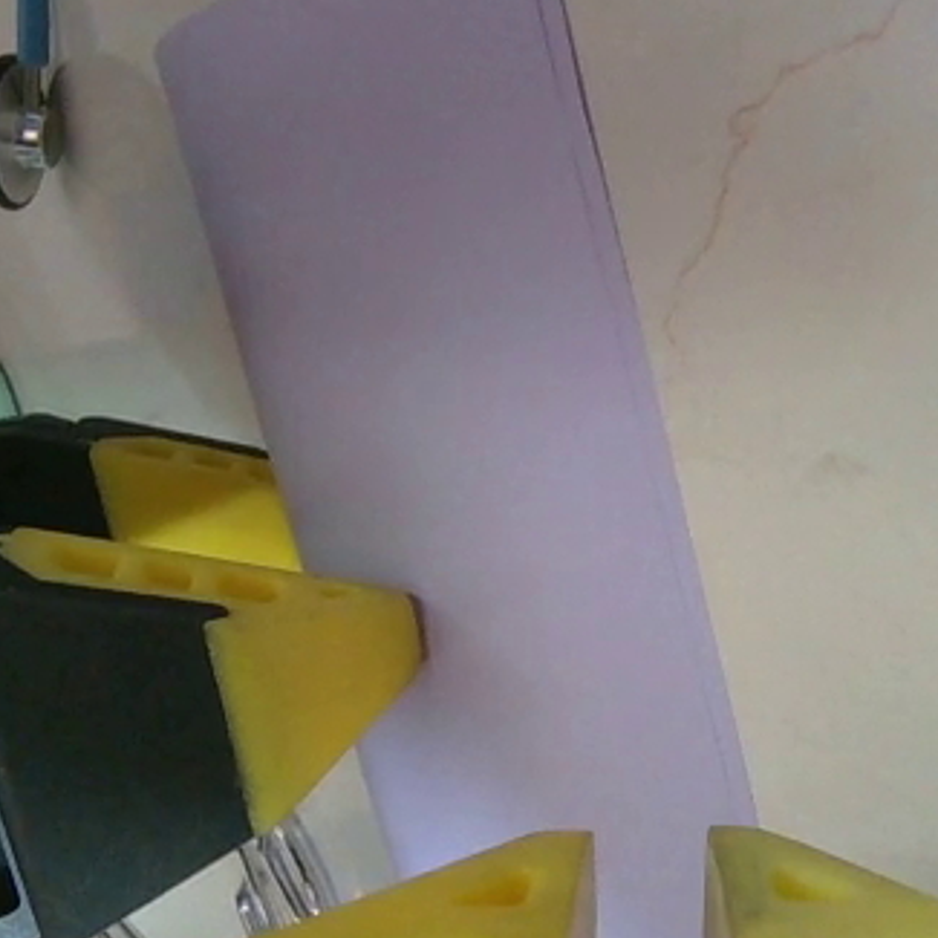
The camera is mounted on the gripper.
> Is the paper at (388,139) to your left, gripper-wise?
yes
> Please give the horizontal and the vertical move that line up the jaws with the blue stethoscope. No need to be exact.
left: 188 mm / up: 20 mm
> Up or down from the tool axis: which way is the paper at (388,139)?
up
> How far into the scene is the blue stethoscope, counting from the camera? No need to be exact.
about 334 mm
